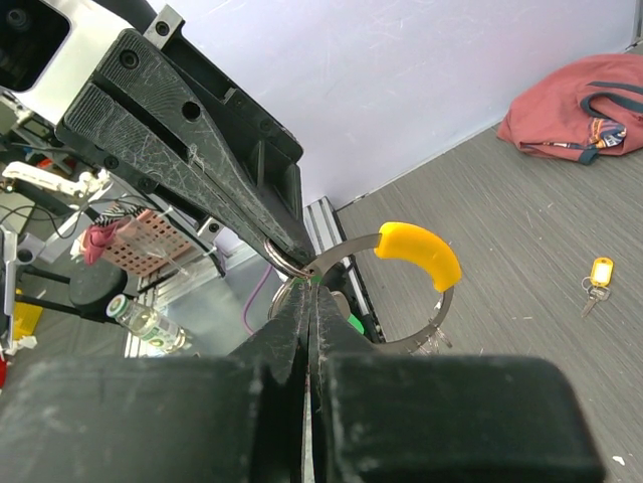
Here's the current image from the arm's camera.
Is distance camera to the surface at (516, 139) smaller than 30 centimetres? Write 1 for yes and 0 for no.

0

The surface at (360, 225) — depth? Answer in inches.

32.0

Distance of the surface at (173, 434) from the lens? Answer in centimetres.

3.1

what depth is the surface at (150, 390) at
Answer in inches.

1.3

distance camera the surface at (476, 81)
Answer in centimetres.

78.8

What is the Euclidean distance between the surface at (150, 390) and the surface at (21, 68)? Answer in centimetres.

19.3

